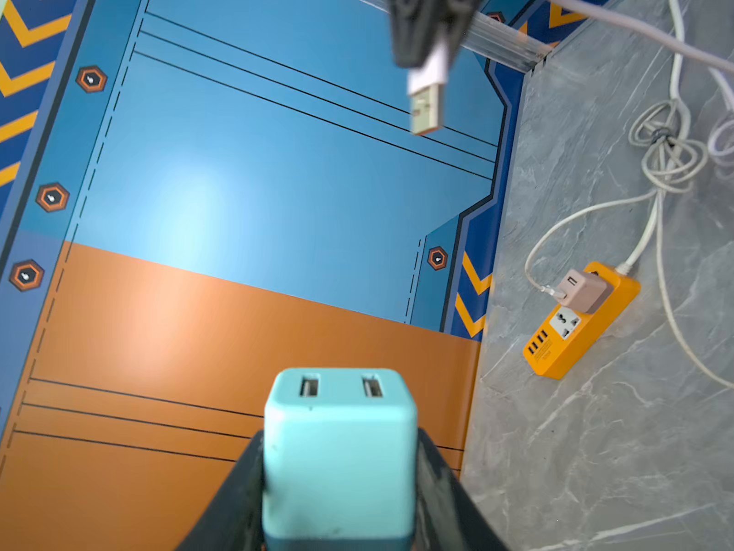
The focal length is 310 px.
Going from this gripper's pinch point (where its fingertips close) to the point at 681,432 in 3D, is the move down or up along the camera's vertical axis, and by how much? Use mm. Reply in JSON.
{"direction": "down", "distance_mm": 94}

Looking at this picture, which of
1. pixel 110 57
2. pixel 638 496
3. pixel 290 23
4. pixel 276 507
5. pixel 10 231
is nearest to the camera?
pixel 276 507

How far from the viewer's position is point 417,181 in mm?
643

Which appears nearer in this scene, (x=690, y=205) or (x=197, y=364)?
(x=690, y=205)

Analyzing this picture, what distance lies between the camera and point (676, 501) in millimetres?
323

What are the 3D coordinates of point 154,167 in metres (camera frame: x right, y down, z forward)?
(-0.368, -0.174, 0.500)

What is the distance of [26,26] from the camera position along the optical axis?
0.453m

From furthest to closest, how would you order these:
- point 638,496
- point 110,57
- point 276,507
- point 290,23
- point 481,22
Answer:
point 481,22 > point 290,23 > point 110,57 > point 638,496 > point 276,507

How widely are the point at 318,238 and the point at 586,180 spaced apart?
438mm

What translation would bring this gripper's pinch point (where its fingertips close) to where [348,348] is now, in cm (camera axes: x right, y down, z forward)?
(-2.9, 7.9, 48.3)

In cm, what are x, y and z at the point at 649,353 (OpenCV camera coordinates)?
(31.0, 8.0, 36.9)

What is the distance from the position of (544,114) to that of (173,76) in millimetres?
688

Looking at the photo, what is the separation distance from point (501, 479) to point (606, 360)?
24.5 centimetres

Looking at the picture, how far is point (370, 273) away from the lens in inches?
23.68

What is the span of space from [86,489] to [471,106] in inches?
37.79

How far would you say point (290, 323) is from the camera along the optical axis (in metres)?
0.549

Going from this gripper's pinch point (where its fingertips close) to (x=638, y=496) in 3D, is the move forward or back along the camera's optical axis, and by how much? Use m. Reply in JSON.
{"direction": "forward", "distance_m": 0.254}

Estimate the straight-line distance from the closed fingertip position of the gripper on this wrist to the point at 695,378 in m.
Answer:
0.405

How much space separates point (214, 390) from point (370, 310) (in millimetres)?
303

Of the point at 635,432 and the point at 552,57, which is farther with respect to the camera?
the point at 552,57

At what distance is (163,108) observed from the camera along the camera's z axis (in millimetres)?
508

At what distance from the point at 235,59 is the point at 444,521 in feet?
2.272

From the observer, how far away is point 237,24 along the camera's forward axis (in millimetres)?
552

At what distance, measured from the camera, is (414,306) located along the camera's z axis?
0.623 metres

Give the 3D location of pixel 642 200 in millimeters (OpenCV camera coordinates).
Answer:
(341, -88, 414)

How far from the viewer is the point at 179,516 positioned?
479 millimetres

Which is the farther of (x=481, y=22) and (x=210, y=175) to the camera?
(x=481, y=22)
